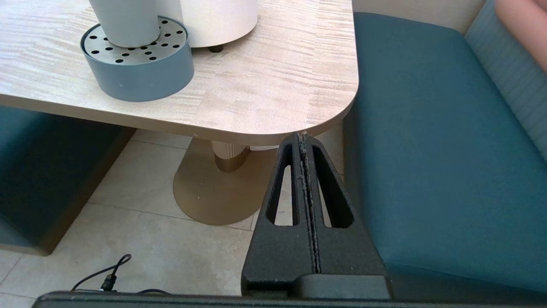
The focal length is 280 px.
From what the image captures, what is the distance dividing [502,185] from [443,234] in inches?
9.27

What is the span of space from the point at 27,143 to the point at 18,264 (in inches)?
17.50

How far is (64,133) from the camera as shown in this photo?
0.817 m

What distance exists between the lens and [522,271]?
0.532m

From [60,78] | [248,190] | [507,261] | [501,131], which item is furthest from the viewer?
[248,190]

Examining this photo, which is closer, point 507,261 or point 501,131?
point 507,261

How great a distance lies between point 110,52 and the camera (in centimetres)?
30.9

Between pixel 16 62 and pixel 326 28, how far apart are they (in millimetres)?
457

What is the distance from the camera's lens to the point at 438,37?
1105mm

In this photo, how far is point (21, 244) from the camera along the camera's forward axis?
815 millimetres

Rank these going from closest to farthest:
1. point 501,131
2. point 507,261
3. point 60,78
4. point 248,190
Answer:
point 60,78 < point 507,261 < point 501,131 < point 248,190

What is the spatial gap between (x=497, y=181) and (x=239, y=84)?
67.2cm

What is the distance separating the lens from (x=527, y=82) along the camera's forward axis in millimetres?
863

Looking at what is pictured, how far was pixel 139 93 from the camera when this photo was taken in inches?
12.42

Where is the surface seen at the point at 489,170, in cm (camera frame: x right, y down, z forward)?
(53.4, 3.6, 67.7)

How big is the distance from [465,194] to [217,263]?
723mm

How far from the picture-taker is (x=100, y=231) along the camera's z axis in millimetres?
940

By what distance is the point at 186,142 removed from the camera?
1209 mm

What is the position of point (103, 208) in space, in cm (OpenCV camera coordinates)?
(-61.9, 19.3, 99.1)

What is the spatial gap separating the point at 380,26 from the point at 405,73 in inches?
13.34

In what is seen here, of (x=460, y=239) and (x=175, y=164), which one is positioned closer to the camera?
(x=460, y=239)

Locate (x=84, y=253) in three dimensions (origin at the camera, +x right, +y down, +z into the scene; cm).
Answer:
(-62.0, 32.1, 89.3)

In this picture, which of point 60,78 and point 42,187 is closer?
point 60,78
